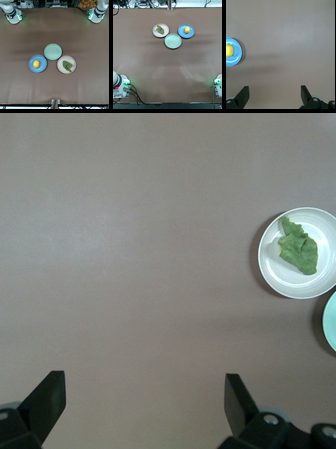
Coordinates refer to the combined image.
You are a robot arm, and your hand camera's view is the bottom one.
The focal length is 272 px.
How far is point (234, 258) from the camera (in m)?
0.61
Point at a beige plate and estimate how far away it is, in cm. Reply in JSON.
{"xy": [275, 267], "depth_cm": 60.3}
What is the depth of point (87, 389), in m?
0.66
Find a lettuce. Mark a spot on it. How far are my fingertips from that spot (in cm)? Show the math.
Where the fingertips would meet: pixel (145, 386), depth ≈ 16.4 cm
Lettuce: pixel (300, 247), depth ≈ 58.1 cm
Ahead = object depth − fingertip depth = 58.1 − 16.4 = 41.7 cm
Right of the fingertips ≈ 30.6 cm
Down from the fingertips ≈ -14.0 cm
Straight-line distance = √(ahead² + right² + down²) = √(41.7² + 30.6² + (-14.0)²) = 53.6 cm
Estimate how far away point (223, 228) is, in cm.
60.7
